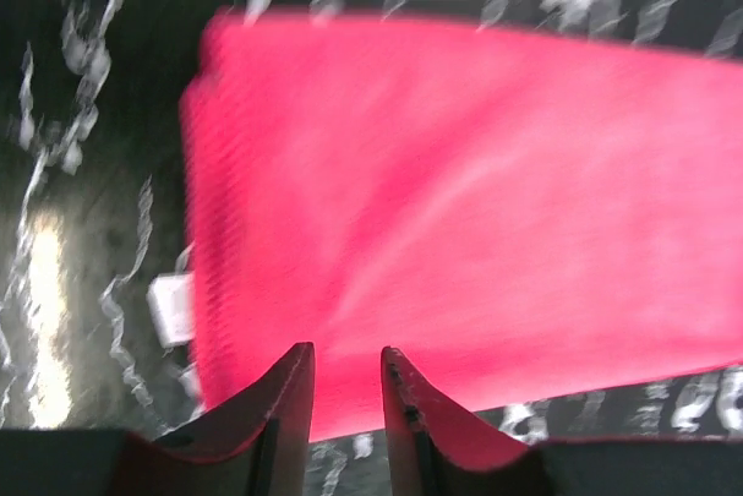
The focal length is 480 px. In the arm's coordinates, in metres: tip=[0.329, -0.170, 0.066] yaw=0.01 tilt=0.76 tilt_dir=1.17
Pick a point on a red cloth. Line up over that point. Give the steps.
Red cloth: at (504, 205)
Going straight down, the gripper lands at: (308, 327)
Offset right in the picture ≈ 0.089 m
Offset up in the picture ≈ 0.050 m
Picture right, in the arm's axes = (cos(yaw), sin(yaw)) = (cos(0.01), sin(0.01)) = (1.000, 0.010)
Picture up, in the arm's axes = (-sin(yaw), cos(yaw)) = (-0.010, 1.000)
Move = offset right × picture right + offset up × picture up = 0.089 × (1.000, 0.010) + 0.050 × (-0.010, 1.000) = (0.088, 0.051) m
New position = tip + move = (0.329, -0.170) + (0.088, 0.051) = (0.417, -0.119) m
Length of the move = √(0.088² + 0.051²) = 0.102 m
Lined up before the move (within 0.02 m)? 0.102 ≥ 0.02, so no
